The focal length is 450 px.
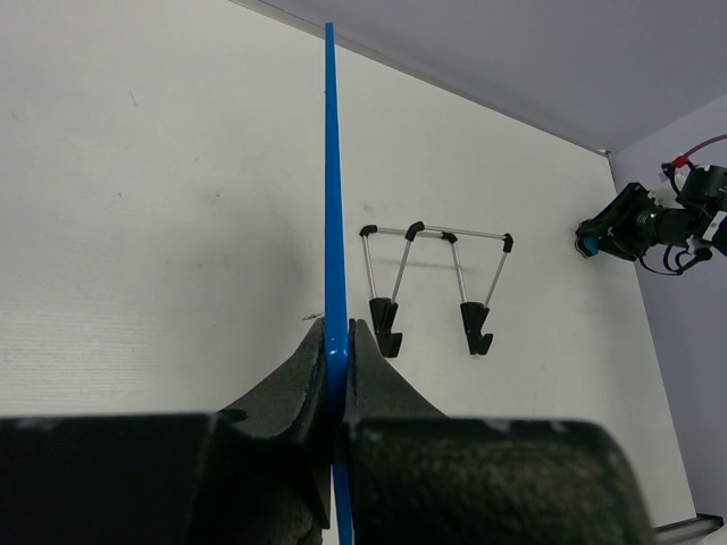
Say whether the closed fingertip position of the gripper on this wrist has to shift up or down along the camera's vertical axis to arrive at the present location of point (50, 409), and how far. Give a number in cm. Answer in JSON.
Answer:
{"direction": "down", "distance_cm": 9.0}

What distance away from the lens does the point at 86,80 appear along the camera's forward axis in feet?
1.483

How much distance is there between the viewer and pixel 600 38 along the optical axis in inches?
27.49

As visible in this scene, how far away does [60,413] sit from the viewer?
361mm

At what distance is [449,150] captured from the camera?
70.4cm

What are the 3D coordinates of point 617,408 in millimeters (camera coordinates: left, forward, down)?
(-422, 727, 215)

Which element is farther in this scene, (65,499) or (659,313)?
(659,313)

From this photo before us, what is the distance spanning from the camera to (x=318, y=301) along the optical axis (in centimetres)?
51.0

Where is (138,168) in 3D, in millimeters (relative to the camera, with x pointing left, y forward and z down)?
(228, 452, -111)

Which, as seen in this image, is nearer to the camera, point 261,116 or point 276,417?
point 276,417

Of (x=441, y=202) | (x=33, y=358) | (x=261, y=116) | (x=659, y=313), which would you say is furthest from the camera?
(x=659, y=313)

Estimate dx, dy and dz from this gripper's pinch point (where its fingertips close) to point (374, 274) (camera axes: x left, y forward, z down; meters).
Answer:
(-0.021, 0.412, -0.021)

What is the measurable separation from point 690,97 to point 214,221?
0.904 m

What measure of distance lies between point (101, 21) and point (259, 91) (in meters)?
0.179

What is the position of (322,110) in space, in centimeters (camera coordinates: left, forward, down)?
(5.2, 59.8, -22.4)

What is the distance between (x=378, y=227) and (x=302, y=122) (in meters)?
0.168

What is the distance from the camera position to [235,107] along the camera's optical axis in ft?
1.744

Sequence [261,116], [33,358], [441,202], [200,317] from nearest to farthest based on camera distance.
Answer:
[33,358] < [200,317] < [261,116] < [441,202]

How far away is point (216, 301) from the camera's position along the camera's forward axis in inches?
17.81

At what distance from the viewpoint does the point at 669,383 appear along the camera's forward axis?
2.786 ft

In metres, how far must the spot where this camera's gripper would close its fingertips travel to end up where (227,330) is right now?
0.328

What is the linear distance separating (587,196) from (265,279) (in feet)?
2.270

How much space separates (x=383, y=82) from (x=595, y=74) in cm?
39.3

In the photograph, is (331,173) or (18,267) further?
(18,267)

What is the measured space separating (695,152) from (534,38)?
0.445m

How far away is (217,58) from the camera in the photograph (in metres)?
0.539

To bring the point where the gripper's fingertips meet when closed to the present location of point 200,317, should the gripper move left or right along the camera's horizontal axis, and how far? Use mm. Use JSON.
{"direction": "left", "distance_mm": 154}
